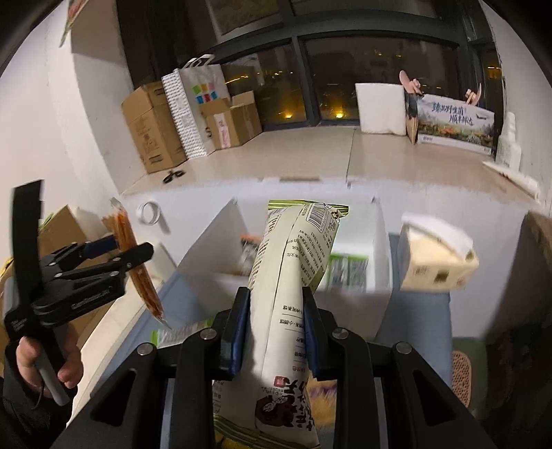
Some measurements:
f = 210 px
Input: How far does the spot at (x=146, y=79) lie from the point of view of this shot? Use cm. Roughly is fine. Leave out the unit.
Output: 76
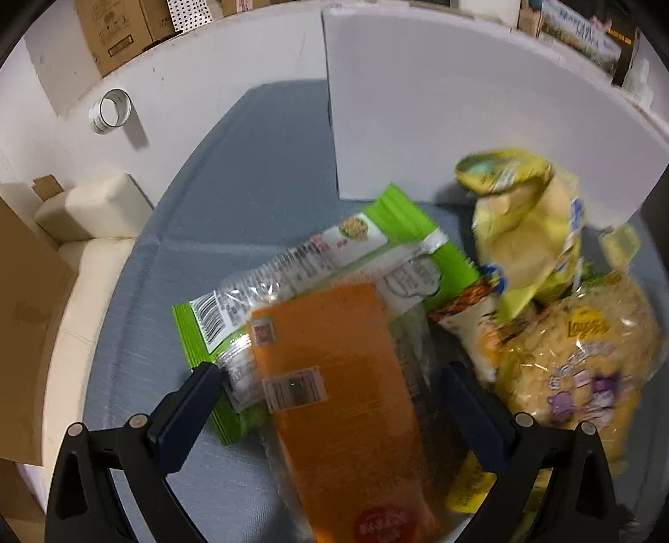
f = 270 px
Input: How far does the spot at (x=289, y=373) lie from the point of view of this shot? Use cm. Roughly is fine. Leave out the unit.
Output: 9
